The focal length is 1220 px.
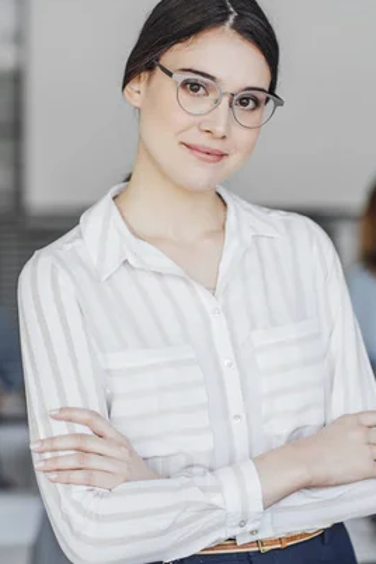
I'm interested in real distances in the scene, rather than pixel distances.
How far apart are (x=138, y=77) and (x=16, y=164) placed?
13.7 feet

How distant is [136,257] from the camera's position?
4.61 ft

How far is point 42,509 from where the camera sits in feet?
9.93

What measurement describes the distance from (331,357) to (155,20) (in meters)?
0.45

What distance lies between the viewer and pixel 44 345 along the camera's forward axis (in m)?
1.33

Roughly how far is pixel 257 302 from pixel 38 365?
0.28 m

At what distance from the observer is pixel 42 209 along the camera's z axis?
210 inches

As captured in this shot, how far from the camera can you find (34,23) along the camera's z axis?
521 centimetres

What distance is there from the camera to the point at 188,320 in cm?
141

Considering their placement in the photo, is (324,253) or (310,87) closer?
(324,253)

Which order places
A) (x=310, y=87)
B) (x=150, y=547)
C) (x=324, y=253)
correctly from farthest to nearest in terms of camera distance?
(x=310, y=87) → (x=324, y=253) → (x=150, y=547)

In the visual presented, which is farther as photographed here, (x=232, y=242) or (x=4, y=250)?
(x=4, y=250)

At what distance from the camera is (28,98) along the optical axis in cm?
529

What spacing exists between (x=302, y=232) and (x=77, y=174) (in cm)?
366

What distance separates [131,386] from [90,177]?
372cm

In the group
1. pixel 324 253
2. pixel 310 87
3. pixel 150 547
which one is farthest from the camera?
pixel 310 87

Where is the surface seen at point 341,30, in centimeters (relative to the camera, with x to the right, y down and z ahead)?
(56, -91, 445)

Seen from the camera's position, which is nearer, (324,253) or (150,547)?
(150,547)

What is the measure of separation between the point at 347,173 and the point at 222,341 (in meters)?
3.69

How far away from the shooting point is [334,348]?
1.47m

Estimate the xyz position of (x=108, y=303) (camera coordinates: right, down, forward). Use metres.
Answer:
(-0.09, 0.02, 1.38)

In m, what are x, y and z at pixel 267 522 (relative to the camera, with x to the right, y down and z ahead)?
(0.09, 0.27, 1.36)

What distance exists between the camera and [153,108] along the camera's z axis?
53.1 inches
